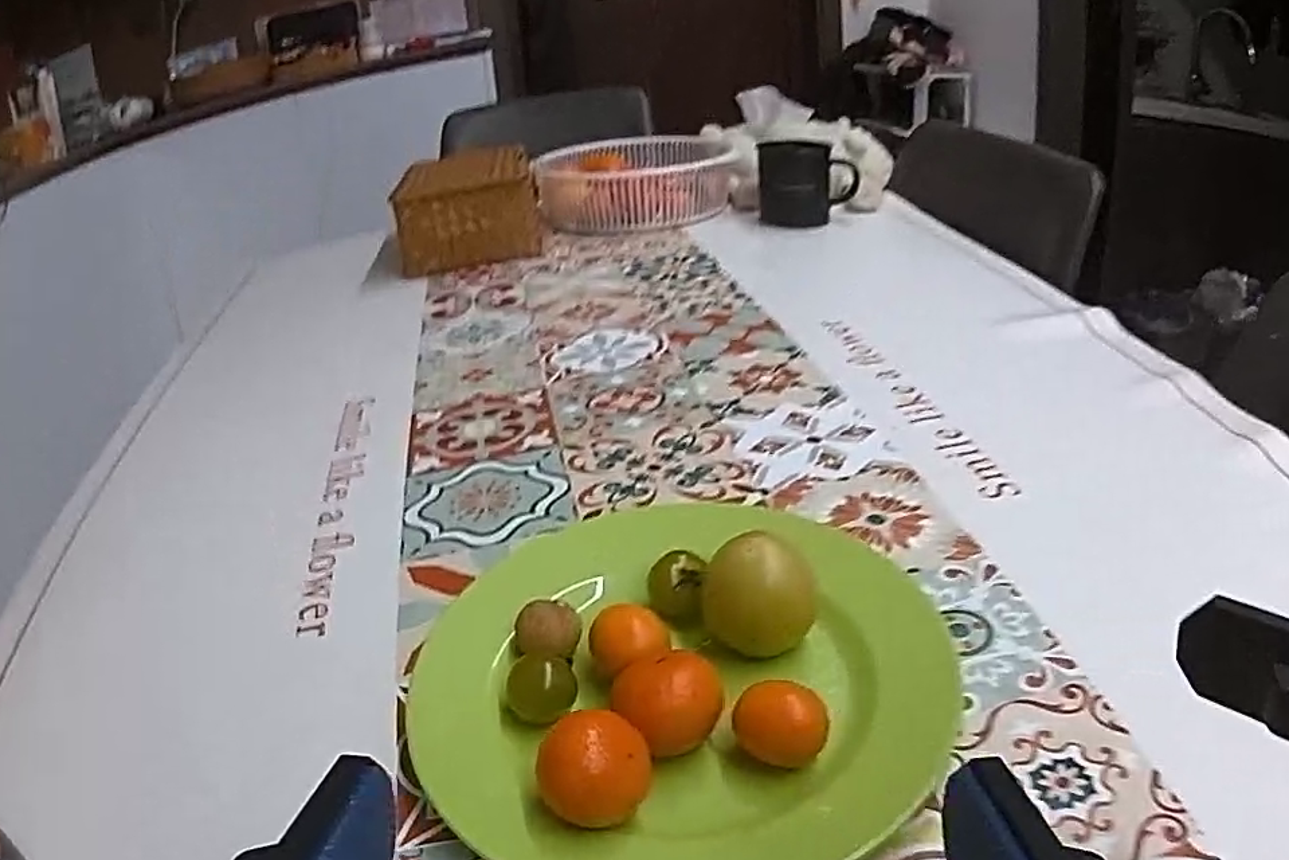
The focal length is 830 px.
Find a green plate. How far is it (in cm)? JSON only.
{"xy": [727, 832], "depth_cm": 26.8}
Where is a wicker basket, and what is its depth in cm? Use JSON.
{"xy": [465, 207], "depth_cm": 81.1}
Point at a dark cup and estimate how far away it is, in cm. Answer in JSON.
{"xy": [800, 171], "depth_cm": 84.5}
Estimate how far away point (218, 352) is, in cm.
73.8
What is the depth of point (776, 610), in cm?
32.2
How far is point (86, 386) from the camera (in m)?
1.254
